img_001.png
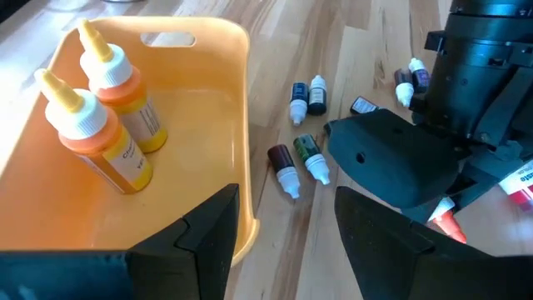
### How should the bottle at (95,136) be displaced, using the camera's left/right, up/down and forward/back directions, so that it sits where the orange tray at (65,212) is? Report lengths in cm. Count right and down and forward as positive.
-4.0, 5.2, 2.9

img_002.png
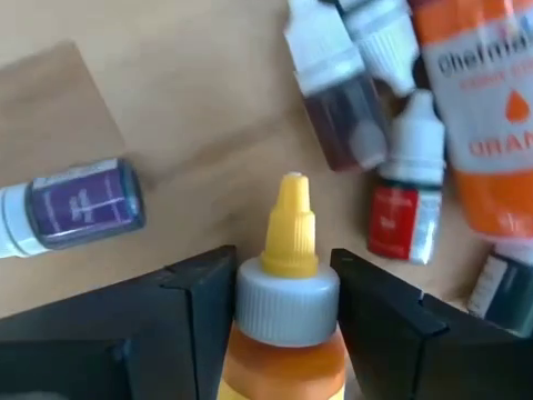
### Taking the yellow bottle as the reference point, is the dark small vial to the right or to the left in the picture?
left

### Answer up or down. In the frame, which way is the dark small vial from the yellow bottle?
up

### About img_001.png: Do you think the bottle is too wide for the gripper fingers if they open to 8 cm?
Nope

